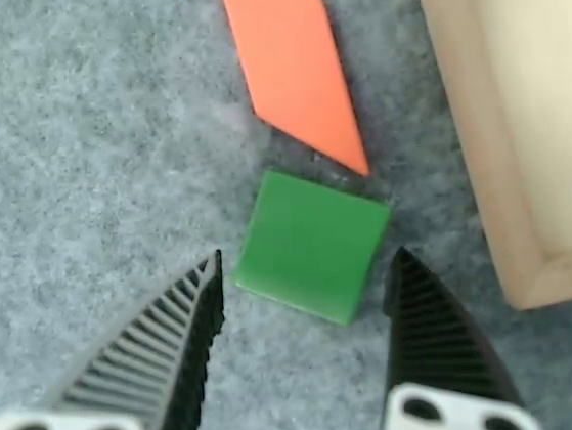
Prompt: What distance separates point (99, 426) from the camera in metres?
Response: 0.072

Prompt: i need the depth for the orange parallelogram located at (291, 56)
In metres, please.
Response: 0.122

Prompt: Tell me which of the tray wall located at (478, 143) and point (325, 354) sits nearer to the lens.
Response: tray wall located at (478, 143)

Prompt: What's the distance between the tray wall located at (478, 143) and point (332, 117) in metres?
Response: 0.037

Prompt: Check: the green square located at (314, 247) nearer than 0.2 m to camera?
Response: yes

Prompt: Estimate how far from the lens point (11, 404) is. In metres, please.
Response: 0.158

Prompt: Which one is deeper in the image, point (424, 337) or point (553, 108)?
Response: point (553, 108)

